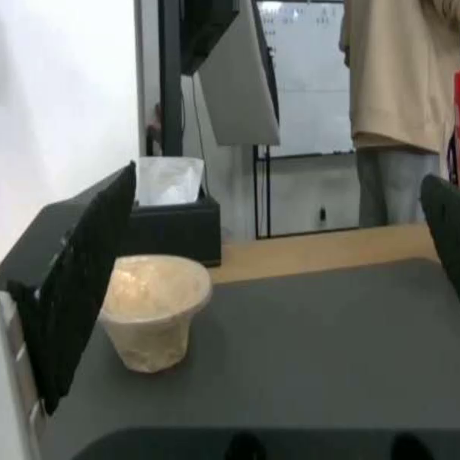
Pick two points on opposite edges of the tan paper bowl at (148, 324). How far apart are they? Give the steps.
True size ≈ 14.7 cm
Opposite edges: (135, 370), (169, 257)
Size in the image = √((169 - 135)² + (370 - 257)²) = 118 px
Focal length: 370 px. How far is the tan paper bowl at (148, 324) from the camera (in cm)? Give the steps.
Distance = focal length · true size / size in the image = 370 · 14.7 / 118 = 46.1 cm
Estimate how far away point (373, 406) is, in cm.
36.1
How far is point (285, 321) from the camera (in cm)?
51.9
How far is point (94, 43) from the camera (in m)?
0.82
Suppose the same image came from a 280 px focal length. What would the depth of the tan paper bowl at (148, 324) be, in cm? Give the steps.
Distance = focal length · true size / size in the image = 280 · 14.7 / 118 = 34.9 cm
